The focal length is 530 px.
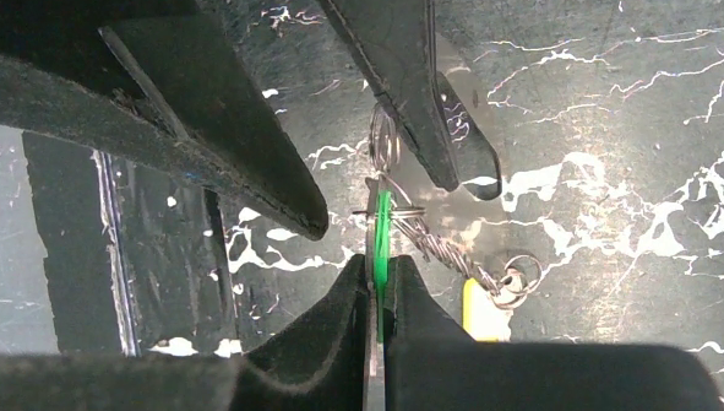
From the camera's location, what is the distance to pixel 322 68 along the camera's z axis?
0.297 metres

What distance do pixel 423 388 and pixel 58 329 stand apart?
1.272ft

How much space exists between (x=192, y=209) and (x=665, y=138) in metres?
0.266

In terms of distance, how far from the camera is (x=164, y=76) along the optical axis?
4.11 inches

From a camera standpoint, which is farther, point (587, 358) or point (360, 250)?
point (360, 250)

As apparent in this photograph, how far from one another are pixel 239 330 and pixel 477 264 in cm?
14.7

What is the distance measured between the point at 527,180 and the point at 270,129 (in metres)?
0.172

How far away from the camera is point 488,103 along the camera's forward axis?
27.4 centimetres

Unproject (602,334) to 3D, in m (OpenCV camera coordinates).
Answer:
(0.125, 0.067, 0.267)

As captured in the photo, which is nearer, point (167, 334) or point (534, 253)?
point (534, 253)

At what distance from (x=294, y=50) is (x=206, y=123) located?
20.1cm

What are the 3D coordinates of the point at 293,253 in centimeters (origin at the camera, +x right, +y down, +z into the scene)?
(-3.9, 2.7, 31.1)

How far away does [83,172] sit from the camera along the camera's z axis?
34.2cm

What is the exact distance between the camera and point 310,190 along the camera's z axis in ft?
0.487

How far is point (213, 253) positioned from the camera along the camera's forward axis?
326 mm

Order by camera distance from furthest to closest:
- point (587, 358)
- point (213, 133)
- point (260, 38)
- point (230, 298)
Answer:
point (230, 298)
point (260, 38)
point (213, 133)
point (587, 358)

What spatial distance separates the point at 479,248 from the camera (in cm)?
28.2

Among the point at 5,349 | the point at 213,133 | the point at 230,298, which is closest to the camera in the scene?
the point at 213,133

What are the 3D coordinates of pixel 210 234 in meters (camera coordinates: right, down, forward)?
(-0.090, 0.018, 0.326)

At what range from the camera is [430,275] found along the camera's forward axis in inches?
11.44

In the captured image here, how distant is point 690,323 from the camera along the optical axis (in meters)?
0.257

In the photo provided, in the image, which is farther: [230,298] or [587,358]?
[230,298]

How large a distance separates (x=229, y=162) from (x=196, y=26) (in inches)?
1.36
